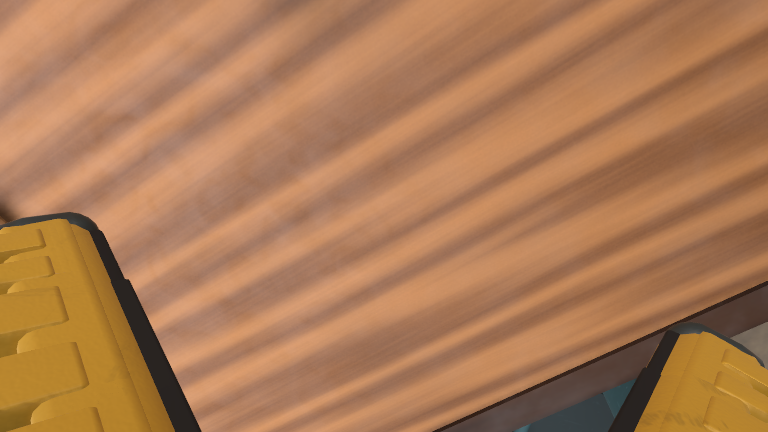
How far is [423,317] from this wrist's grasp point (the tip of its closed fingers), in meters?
0.399

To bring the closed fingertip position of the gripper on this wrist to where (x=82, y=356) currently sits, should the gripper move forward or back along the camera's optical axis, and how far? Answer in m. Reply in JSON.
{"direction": "back", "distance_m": 0.044}

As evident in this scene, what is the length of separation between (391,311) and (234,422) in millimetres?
221

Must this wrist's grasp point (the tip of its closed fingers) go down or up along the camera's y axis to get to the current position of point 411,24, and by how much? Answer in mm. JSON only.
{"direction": "up", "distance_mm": 161}

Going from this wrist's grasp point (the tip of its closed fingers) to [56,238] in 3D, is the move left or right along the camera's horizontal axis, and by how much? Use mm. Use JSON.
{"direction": "left", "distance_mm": 56}

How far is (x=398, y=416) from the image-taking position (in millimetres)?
566

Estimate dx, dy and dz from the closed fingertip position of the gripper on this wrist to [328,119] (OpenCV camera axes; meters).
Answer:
(-0.043, -0.099, 0.306)

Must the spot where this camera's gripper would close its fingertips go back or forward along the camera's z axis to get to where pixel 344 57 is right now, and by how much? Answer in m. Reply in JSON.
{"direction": "forward", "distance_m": 0.284}

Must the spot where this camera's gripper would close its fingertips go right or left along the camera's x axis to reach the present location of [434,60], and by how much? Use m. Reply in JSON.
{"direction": "right", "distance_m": 0.038}

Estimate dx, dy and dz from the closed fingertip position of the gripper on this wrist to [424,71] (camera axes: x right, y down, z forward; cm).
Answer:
(3.1, -13.1, 28.8)

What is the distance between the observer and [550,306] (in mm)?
499

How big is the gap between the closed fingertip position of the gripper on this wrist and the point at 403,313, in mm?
396

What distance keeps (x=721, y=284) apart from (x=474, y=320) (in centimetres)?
22.0

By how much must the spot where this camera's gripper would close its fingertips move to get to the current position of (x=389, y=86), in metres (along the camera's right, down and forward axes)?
(0.005, -0.121, 0.294)

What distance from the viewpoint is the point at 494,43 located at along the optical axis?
39.4cm

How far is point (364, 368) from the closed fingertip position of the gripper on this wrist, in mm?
440

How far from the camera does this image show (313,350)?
528mm

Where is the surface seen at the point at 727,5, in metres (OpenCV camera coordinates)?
(0.239, -0.147, 0.379)

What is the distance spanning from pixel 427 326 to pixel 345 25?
10.95 inches

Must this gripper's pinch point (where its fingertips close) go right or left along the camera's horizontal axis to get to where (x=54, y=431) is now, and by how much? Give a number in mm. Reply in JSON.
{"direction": "left", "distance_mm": 36}
